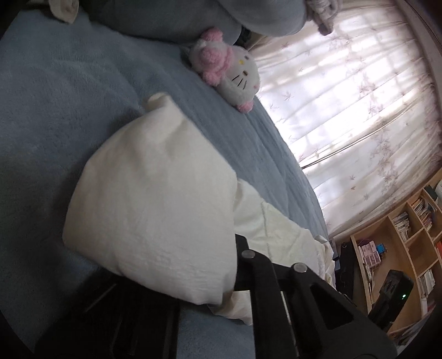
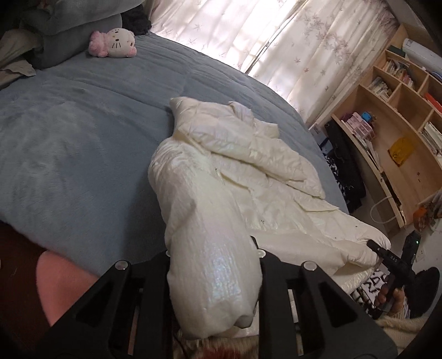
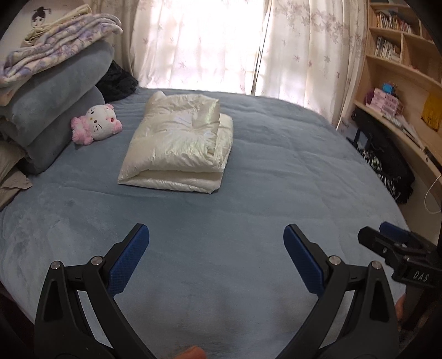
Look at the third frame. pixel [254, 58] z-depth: 128 cm.
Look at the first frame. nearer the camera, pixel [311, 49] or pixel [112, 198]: Pixel [112, 198].
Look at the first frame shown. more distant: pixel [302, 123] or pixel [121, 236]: Pixel [302, 123].
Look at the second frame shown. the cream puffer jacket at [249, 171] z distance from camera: 42 cm.
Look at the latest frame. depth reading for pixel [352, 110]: 129 cm.
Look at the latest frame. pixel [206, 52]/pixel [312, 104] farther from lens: Pixel [312, 104].
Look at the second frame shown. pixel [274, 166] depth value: 45 cm.
